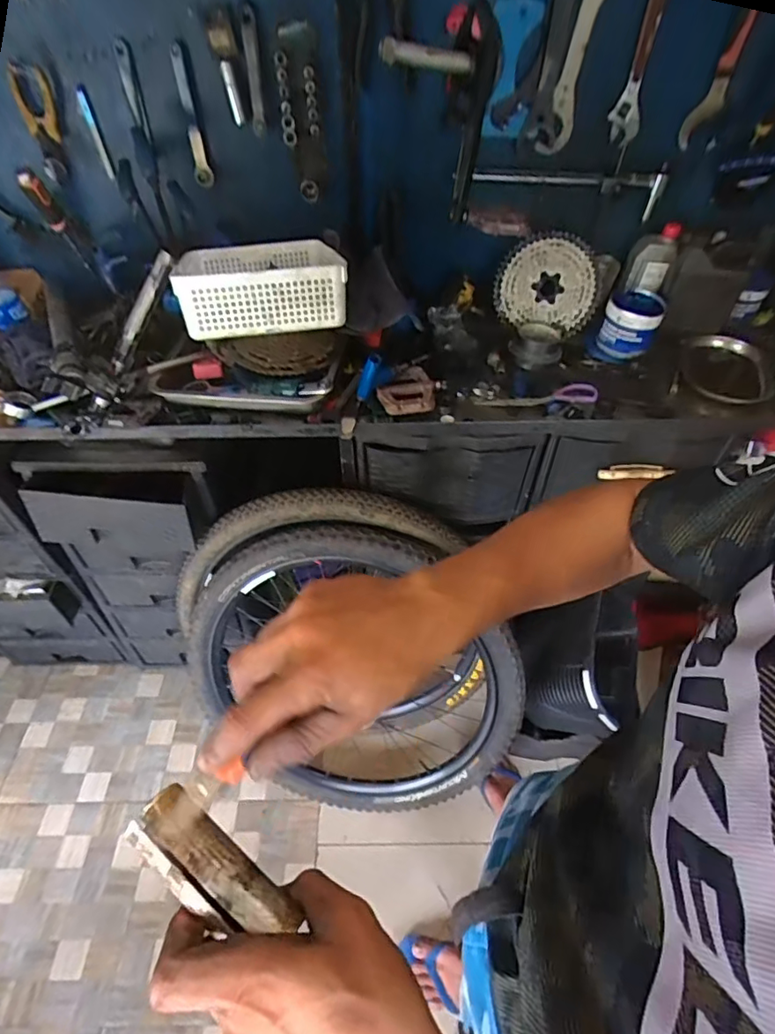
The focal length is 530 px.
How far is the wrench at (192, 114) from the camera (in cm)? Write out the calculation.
Opposite edges: (177, 39), (207, 188)
Real size across the line of sight ≈ 26.1 cm
Apparent size = √((207 - 177)² + (188 - 39)²) = 152 px
Depth = focal length · real size / apparent size = 530 · 26.1 / 152 = 91.0 cm
